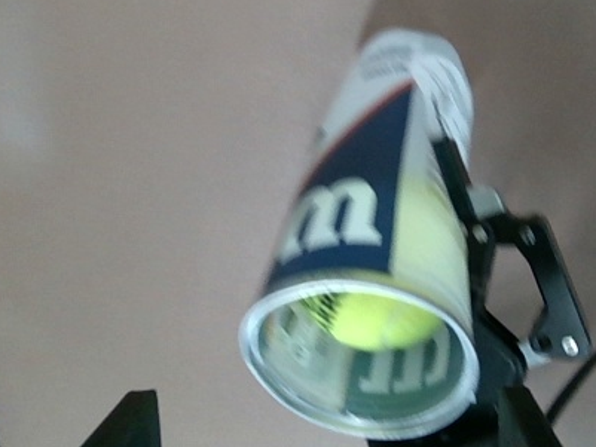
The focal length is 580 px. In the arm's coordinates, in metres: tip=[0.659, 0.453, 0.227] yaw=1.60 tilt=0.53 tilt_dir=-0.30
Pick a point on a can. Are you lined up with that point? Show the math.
Can: at (350, 216)
Going straight down, the gripper lands at: (358, 286)
Offset right in the image ~ -0.003 m
Offset up in the image ~ 0.024 m
Image right, in the arm's axes = (cos(yaw), sin(yaw)) = (cos(1.60), sin(1.60)) = (-0.029, 1.000)
Image up, in the arm's axes = (-sin(yaw), cos(yaw)) = (-1.000, -0.029)
Move = offset right * image right + offset up * image up = -0.003 * (-0.029, 1.000) + 0.024 * (-1.000, -0.029) = (-0.024, -0.004) m
Goal = tip + move = (0.659, 0.453) + (-0.024, -0.004) = (0.635, 0.449) m
Distance to move = sqrt((-0.024)**2 + (-0.004)**2) = 0.024 m
Lined up (within 0.02 m)? 0.024 >= 0.02, so no
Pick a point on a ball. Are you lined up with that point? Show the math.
Ball: at (361, 318)
Going straight down, the gripper lands at: (358, 286)
Offset right in the image ~ 0.002 m
Offset up in the image ~ -0.016 m
Image right, in the arm's axes = (cos(yaw), sin(yaw)) = (cos(1.60), sin(1.60)) = (-0.029, 1.000)
Image up, in the arm's axes = (-sin(yaw), cos(yaw)) = (-1.000, -0.029)
Move = offset right * image right + offset up * image up = 0.002 * (-0.029, 1.000) + (-0.016) * (-1.000, -0.029) = (0.016, 0.002) m
Goal = tip + move = (0.659, 0.453) + (0.016, 0.002) = (0.675, 0.455) m
Distance to move = sqrt(0.016**2 + 0.002**2) = 0.016 m
Lined up (within 0.02 m)? 0.016 < 0.02, so yes
